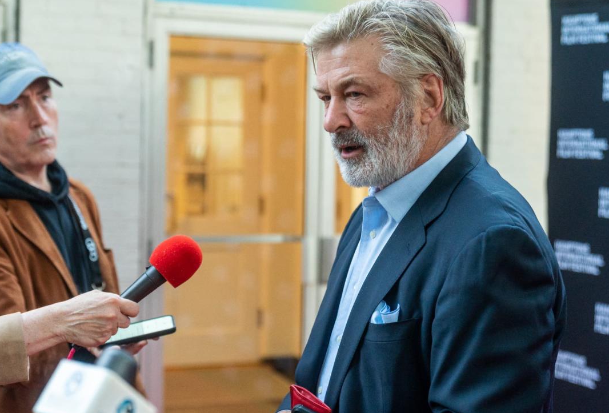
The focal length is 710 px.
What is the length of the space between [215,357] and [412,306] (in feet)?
17.1

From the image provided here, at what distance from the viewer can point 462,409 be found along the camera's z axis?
1.16 metres

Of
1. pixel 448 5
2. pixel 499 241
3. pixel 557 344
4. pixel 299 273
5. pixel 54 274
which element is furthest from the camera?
pixel 299 273

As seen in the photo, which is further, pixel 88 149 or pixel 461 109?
pixel 88 149

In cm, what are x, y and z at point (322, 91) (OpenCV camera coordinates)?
(4, -25, 155)

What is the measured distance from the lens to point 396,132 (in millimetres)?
1464

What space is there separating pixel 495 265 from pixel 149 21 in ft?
9.72

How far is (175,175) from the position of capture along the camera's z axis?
612cm

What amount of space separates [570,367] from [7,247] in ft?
6.86

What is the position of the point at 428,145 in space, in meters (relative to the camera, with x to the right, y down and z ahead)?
(0.26, -0.13, 1.50)

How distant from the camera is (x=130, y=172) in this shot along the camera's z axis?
3.68 metres

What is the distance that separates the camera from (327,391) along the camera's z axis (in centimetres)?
145

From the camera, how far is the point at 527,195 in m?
4.30

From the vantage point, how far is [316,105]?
4.02 m

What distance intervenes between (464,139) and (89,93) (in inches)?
101

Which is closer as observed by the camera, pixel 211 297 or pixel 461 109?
pixel 461 109

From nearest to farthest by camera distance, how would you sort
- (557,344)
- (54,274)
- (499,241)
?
(499,241) < (557,344) < (54,274)

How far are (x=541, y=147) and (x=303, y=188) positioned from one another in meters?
1.48

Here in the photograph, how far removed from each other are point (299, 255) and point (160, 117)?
2.57 meters

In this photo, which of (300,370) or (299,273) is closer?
(300,370)

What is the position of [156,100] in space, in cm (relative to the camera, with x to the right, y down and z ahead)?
(-78, -56, 375)

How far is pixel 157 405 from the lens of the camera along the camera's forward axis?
12.3ft

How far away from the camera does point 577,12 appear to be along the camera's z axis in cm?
278
